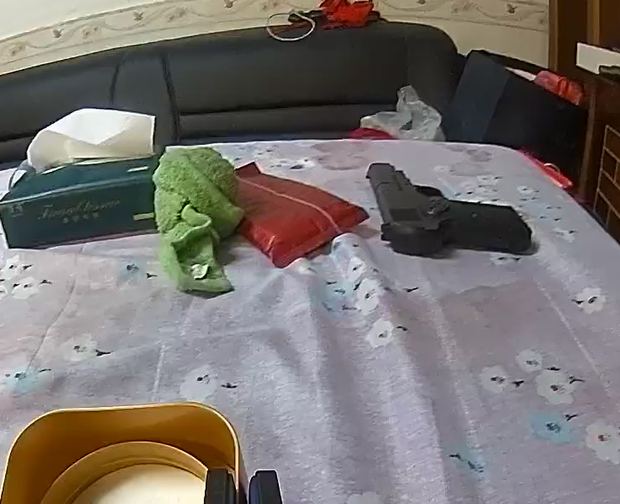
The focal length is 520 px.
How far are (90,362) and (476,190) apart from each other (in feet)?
1.208

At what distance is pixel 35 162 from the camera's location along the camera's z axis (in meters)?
0.416

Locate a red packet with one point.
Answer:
(295, 213)

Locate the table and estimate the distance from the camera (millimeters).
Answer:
[494,442], 209 millimeters

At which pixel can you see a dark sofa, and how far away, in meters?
[206, 88], 1.358 meters

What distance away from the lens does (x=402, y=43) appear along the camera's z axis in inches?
53.61

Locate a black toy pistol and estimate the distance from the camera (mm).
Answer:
(443, 217), 373 mm

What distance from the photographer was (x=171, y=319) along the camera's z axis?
11.61 inches

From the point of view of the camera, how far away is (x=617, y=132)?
0.945 metres

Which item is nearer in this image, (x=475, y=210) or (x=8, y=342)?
(x=8, y=342)

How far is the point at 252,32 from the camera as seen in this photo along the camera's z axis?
1406 mm

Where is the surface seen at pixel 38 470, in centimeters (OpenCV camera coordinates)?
(-7.2, 5.7, 11.4)

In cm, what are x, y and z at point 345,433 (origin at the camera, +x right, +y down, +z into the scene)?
(1.7, 7.7, 21.2)

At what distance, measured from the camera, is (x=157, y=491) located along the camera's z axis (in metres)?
0.120

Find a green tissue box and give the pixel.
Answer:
(72, 206)

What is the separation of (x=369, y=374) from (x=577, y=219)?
11.34 inches

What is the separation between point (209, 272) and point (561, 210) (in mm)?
318

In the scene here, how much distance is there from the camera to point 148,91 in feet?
4.465

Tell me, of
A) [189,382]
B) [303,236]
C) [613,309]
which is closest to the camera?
[189,382]

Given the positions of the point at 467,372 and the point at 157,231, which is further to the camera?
the point at 157,231

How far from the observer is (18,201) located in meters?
0.376

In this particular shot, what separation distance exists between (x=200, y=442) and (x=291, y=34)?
141.1 cm

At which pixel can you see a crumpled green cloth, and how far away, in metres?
(195, 213), 0.351 metres
